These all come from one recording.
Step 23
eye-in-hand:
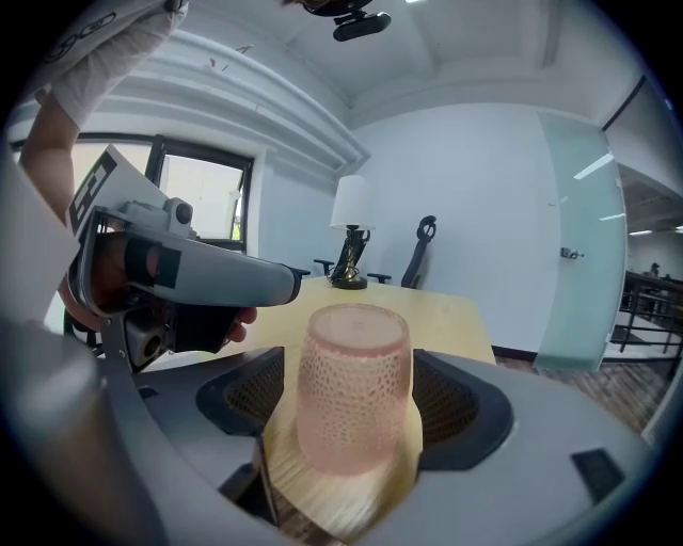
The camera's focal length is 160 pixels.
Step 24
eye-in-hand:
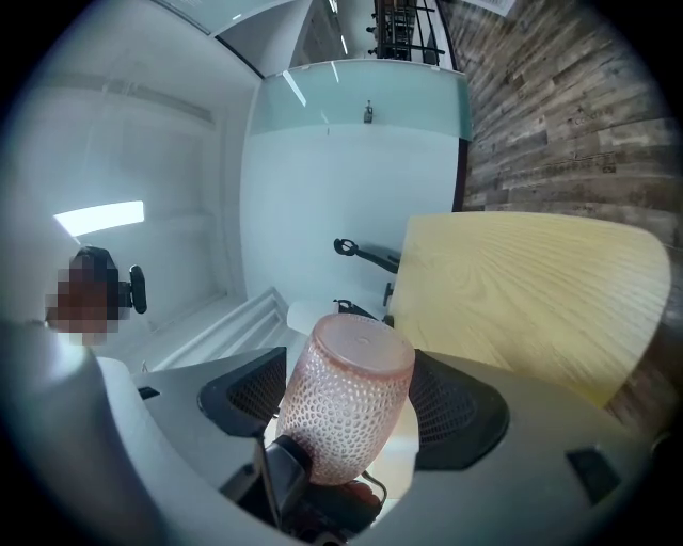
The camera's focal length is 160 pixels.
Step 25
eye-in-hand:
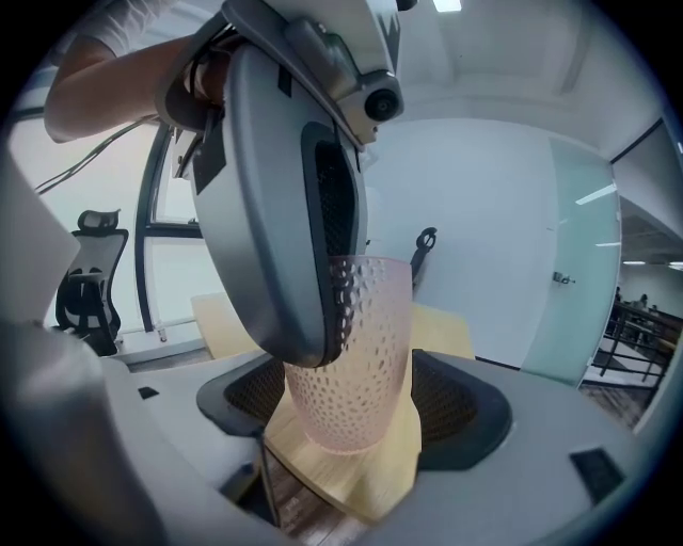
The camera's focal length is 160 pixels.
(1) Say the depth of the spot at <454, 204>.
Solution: The depth is 1.24 metres.
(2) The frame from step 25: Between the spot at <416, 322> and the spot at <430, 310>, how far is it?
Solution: 0.16 metres
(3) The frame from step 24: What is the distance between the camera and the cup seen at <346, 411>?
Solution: About 0.06 metres from the camera.
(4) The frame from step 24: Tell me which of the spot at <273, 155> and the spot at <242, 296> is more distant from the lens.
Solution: The spot at <242, 296> is the more distant one.
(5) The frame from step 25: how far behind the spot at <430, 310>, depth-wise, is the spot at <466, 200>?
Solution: Just about 0.66 metres.
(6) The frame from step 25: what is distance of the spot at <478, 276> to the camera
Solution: Its depth is about 1.16 metres.
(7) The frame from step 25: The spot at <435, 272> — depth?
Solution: Roughly 1.38 metres from the viewpoint.
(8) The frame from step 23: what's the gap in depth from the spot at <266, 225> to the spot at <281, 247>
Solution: About 0.20 metres further away.
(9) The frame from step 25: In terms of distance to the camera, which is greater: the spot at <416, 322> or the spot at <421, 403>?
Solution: The spot at <416, 322>, it's more distant.
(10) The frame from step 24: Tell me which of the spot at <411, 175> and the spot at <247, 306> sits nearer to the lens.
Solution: It's the spot at <411, 175>.
